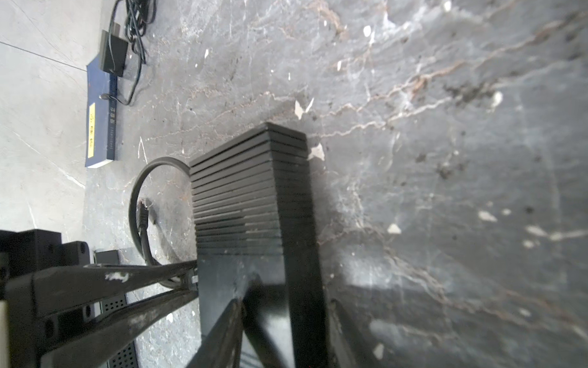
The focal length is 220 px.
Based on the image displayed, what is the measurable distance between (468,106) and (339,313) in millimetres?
80

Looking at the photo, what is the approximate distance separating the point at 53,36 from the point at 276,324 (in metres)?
0.737

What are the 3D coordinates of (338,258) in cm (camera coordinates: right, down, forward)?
(1.9, 3.1, 9.6)

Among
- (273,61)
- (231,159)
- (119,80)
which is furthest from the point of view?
(119,80)

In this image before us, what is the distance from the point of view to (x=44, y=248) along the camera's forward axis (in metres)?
0.126

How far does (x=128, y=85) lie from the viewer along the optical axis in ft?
0.985

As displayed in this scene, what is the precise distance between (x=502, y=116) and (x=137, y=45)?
1.177ft

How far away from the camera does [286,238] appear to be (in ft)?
0.276

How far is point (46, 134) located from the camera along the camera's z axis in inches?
18.86

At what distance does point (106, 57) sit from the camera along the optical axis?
0.982 feet

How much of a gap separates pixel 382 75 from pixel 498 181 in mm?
52

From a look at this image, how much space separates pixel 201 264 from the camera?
115 millimetres

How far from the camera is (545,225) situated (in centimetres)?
6.1

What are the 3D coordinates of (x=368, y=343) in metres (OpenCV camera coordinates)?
(0.023, 0.046, 0.067)

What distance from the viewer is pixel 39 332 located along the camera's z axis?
96mm

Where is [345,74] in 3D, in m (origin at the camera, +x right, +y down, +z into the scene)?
(0.022, -0.046, 0.098)

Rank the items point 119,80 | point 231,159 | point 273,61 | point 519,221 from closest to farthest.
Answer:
1. point 519,221
2. point 231,159
3. point 273,61
4. point 119,80

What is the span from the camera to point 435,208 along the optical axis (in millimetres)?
76

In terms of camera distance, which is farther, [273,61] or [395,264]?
[273,61]

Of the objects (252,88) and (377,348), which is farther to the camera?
(252,88)

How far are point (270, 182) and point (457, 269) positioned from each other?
0.069 m

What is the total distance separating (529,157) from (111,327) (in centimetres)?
18.6
